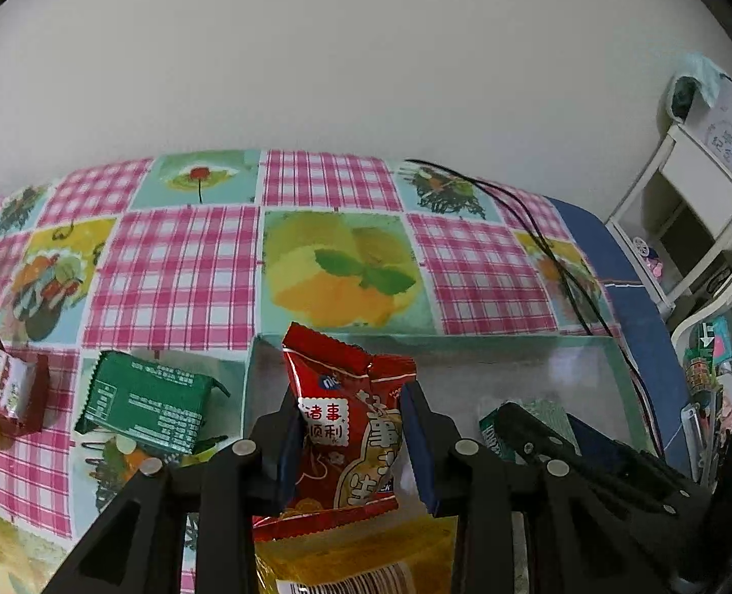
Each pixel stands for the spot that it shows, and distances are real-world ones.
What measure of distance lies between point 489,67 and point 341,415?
14.73 inches

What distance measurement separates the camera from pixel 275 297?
188 millimetres

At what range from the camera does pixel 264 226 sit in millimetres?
220

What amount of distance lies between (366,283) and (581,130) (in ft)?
1.379

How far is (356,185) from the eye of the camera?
0.898ft

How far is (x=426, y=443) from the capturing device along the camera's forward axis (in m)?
0.078

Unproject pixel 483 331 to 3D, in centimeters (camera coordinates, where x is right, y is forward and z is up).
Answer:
(8.5, 21.5, -2.5)

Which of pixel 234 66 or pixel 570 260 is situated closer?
pixel 234 66

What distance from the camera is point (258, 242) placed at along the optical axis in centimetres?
20.9

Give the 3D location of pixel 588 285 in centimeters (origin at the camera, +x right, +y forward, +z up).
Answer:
(25.2, 28.8, 1.6)

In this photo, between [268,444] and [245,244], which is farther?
[245,244]

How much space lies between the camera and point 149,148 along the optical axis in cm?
24.4

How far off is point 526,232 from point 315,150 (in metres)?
0.245

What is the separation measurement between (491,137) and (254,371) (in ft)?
1.218

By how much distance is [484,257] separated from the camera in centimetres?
25.8

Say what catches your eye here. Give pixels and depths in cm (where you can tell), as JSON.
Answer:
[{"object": "box", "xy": [455, 342], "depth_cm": 17.6}, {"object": "small brown pack", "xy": [7, 388]}, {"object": "dark green pack", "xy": [147, 400], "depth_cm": 11.4}, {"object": "red bag", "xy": [348, 428], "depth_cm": 9.6}, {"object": "bench", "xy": [175, 276], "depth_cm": 17.8}, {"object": "yellow bag", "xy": [353, 560], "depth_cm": 8.9}]

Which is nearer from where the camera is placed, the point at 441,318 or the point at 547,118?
the point at 441,318

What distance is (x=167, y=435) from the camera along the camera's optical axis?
0.109 metres
